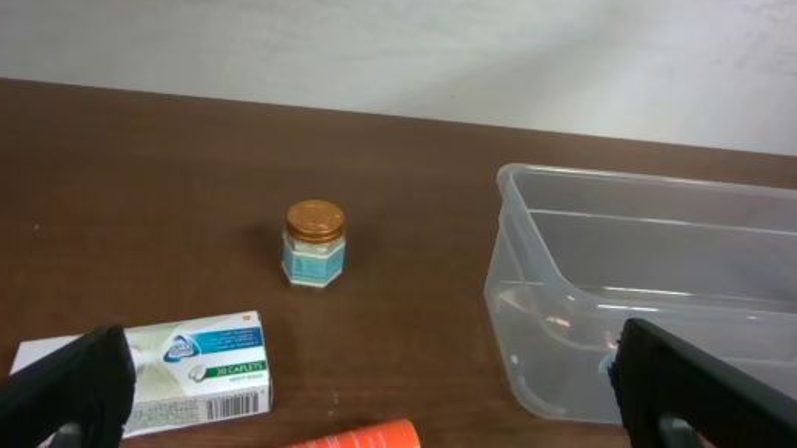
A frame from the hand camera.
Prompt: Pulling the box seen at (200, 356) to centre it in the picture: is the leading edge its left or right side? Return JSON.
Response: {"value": "right"}

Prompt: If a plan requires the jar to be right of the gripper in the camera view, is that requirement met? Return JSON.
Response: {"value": "no"}

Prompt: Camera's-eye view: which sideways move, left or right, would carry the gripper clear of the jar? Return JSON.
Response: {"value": "right"}

